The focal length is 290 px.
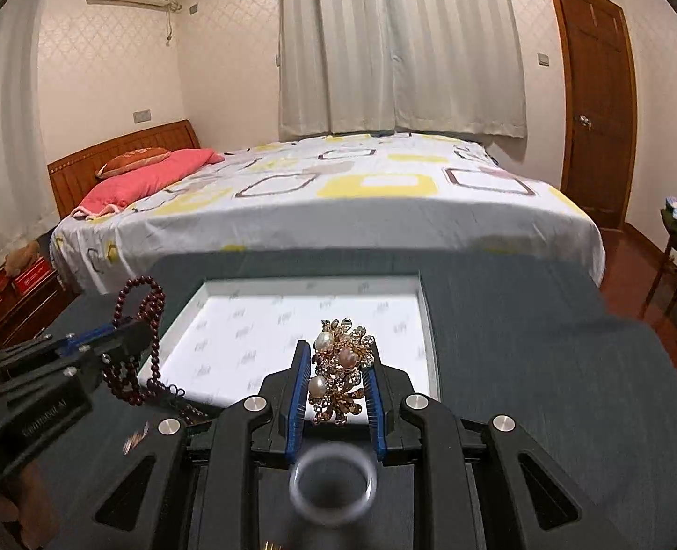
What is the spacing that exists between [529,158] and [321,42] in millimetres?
1573

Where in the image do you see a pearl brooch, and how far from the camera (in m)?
(342, 365), 0.111 m

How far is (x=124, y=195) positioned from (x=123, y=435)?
1148 mm

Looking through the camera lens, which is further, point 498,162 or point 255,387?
point 498,162

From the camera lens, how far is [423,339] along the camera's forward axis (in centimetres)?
30.5

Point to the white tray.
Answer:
(422,321)

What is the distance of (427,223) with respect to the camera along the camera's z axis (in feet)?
1.667

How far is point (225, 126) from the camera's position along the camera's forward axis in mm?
1872

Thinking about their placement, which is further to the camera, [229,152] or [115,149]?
[229,152]

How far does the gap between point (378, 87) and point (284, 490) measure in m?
1.864

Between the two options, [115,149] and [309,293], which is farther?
[115,149]

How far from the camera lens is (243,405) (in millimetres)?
76

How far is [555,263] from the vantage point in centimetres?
43.2

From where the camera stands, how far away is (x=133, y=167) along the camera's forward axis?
1.103 metres

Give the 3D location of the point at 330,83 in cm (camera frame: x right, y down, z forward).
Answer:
(-5.0, -120.2, 150.5)

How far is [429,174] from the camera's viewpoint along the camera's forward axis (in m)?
0.660

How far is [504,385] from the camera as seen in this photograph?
9.37 inches

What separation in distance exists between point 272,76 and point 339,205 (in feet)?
5.633

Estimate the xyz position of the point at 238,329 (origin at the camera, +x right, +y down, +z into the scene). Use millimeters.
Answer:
(-131, 71, 354)
